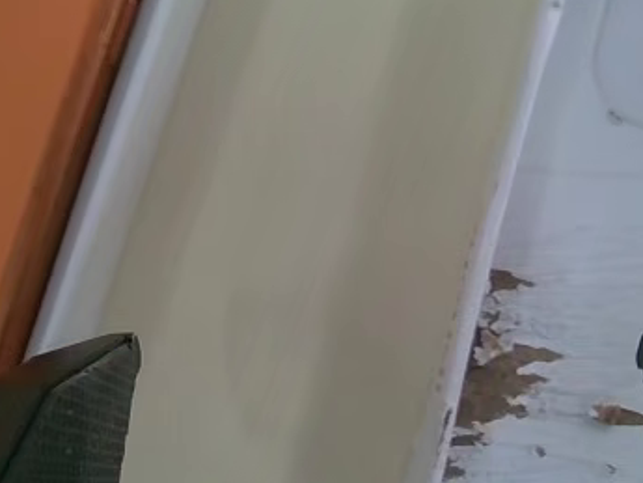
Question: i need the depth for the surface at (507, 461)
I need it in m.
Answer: Approximately 0.13 m.

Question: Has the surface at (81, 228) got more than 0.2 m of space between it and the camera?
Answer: No.

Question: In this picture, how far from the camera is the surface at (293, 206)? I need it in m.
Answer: Approximately 0.14 m.

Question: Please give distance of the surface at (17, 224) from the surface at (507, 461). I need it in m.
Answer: Approximately 0.09 m.

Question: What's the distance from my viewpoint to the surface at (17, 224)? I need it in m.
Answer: Approximately 0.12 m.

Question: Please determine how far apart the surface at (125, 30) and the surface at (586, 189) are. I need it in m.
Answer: Approximately 0.09 m.

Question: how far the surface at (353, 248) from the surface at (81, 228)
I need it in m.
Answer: Approximately 0.05 m.

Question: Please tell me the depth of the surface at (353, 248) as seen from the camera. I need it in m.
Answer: Approximately 0.14 m.

